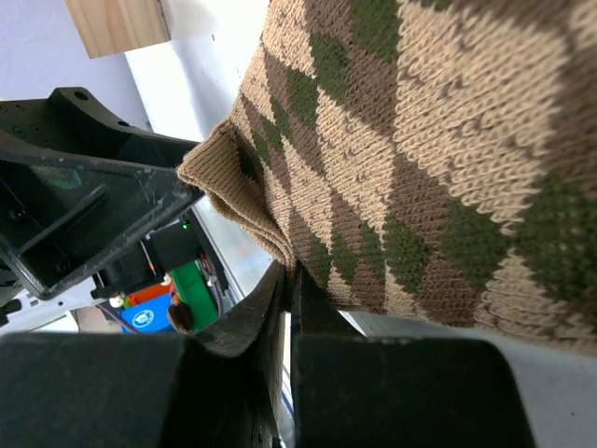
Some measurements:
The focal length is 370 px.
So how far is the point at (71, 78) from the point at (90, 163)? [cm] 57.2 centimetres.
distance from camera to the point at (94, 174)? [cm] 15.5 centimetres.
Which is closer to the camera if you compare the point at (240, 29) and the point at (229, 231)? The point at (240, 29).
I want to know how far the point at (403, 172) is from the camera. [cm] 6.2 centimetres.
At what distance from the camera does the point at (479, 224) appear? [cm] 5.0 centimetres.
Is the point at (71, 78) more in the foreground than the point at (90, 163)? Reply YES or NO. NO.
